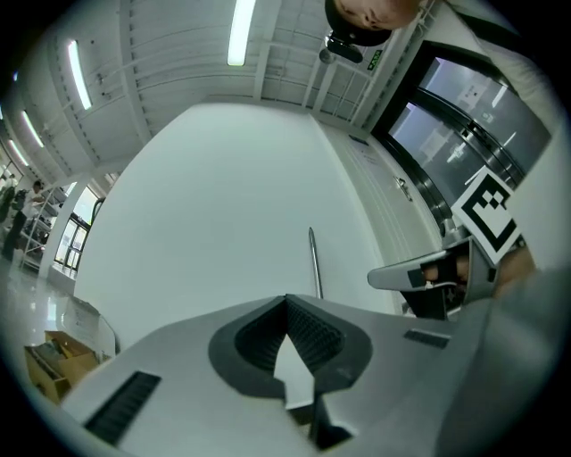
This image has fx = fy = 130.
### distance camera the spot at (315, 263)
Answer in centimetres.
Somewhere near 48.1 centimetres.

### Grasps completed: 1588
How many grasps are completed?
1588 grasps

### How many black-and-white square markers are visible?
There is one black-and-white square marker.

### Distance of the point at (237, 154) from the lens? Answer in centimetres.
That's 71.8 centimetres.

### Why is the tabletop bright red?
It isn't red; it's white.

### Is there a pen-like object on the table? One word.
Yes

